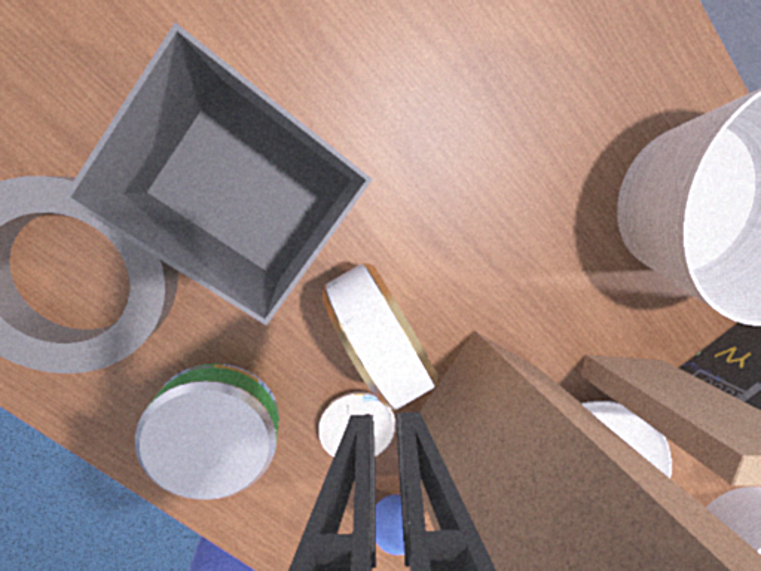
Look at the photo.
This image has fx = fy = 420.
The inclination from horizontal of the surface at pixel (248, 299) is 89°.
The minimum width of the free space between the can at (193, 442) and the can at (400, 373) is 7.0 centimeters.
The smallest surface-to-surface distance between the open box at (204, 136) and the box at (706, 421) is 22.4 centimeters.
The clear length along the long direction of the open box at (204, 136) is 9.4 centimeters.
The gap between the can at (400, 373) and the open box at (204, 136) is 1.8 centimeters.
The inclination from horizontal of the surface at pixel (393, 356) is 5°.
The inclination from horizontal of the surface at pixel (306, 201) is 0°.
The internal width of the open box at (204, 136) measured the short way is 8.0 centimeters.
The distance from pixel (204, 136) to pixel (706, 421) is 33.7 centimeters.
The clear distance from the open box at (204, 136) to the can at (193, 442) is 6.4 centimeters.
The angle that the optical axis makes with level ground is 73°.
